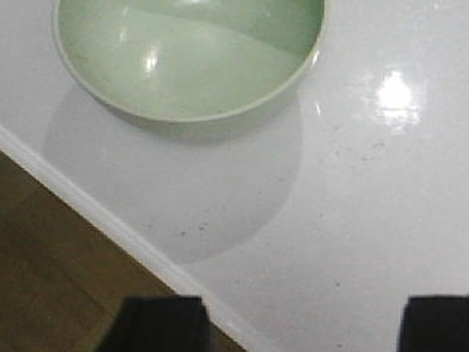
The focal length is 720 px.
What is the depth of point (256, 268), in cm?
35.3
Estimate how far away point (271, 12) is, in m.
0.395
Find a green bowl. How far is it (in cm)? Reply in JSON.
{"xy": [187, 13], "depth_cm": 40.2}
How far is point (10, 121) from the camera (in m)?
0.389
